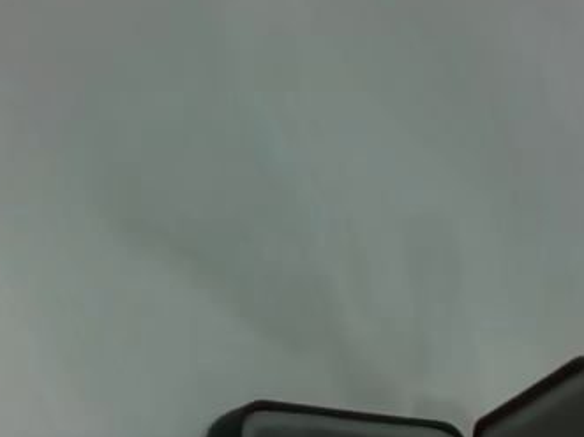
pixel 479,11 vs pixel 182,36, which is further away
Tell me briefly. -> Between pixel 479,11 and pixel 182,36, the one lying at greater depth is pixel 479,11.
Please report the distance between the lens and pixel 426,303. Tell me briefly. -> The distance from the camera to pixel 426,303 is 9.9 inches.
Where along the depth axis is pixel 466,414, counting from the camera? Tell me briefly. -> In this image, the depth of pixel 466,414 is roughly 9.7 inches.
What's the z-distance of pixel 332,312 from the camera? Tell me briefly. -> From the viewpoint of this photo, pixel 332,312 is 9.3 inches away.
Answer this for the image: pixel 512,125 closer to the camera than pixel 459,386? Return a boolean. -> false
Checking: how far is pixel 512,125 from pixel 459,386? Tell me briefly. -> Between pixel 512,125 and pixel 459,386, the distance is 3.1 inches.
